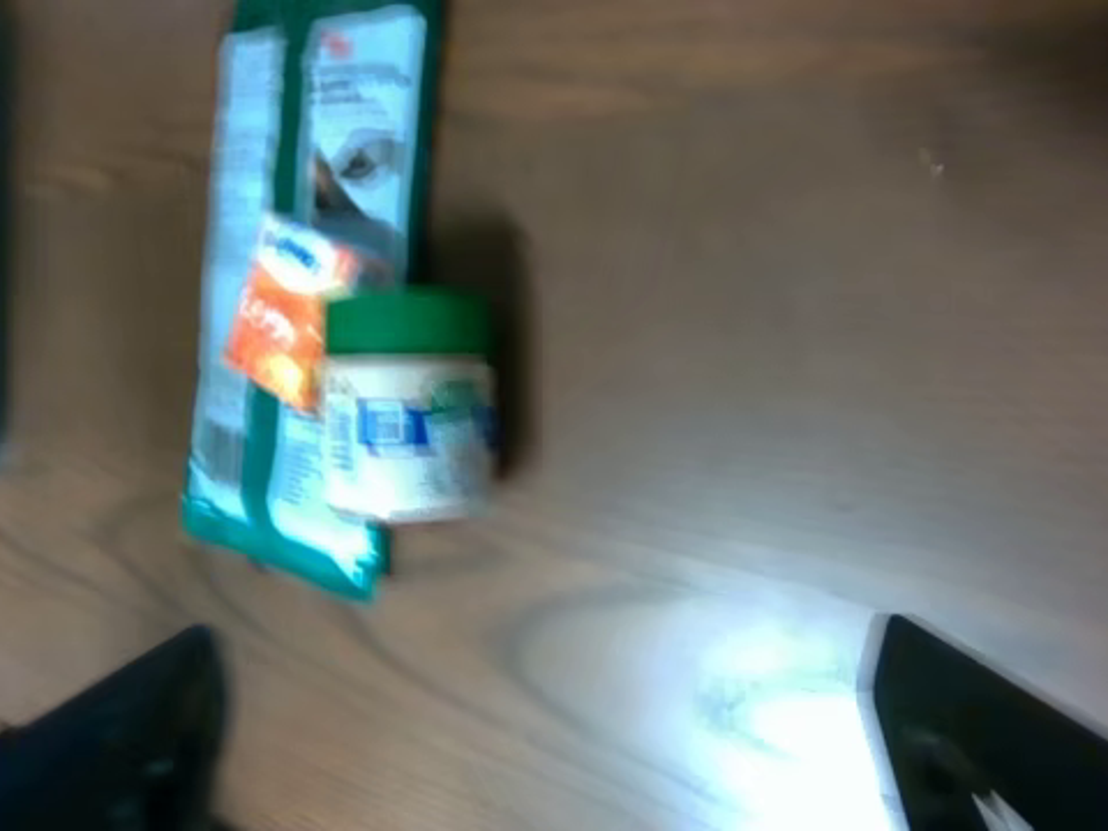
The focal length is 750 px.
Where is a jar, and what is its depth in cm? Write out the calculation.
Position in the image: (407, 388)
Edge pixels: (407, 292), (407, 520)
Size in the image = 520 − 292 = 228 px
Physical size ≈ 8.2 cm
Distance from the camera = focal length × physical size ÷ size in the image = 750 × 8.2 ÷ 228 = 27.0 cm
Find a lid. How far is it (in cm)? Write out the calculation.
Position in the image: (416, 322)
Edge pixels: (326, 322), (488, 322)
Size in the image = 488 − 326 = 162 px
Physical size ≈ 6.0 cm
Distance from the camera = focal length × physical size ÷ size in the image = 750 × 6.0 ÷ 162 = 27.8 cm
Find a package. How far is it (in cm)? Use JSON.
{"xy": [328, 61], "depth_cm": 33.7}
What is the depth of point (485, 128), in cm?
31.2
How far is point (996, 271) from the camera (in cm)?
22.3
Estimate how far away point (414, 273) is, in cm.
32.8
